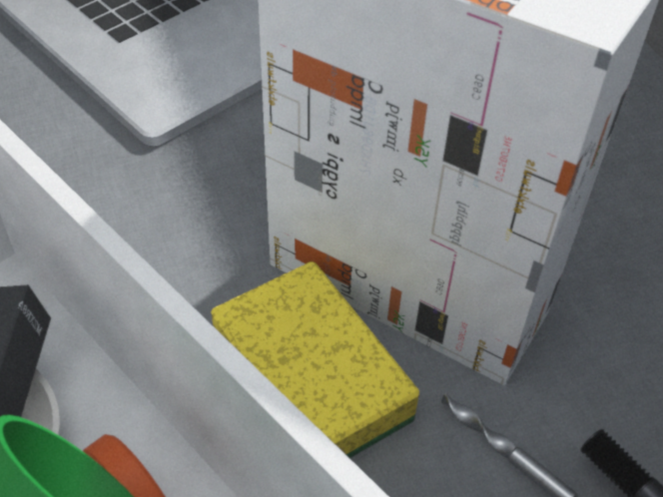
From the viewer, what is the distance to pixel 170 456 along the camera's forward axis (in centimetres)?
44.2

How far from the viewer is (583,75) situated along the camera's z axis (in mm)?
324

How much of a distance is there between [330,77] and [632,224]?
0.251m

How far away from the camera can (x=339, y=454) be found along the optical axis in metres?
0.317

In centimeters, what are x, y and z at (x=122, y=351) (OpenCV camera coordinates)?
(-10.6, 5.2, 45.0)

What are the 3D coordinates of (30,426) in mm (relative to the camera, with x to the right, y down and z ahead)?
(-112, 67, 331)

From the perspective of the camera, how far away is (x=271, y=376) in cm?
44.4

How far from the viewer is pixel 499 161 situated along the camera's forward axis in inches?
14.68

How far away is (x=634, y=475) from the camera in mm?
419

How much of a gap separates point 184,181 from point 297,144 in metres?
0.153

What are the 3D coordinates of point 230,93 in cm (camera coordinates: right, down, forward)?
(-6.9, -10.6, 60.8)

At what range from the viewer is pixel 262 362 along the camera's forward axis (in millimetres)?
450

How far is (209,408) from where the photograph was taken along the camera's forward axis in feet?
1.262

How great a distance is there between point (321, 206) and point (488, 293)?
0.096 m

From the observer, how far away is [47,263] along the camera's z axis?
0.473 m
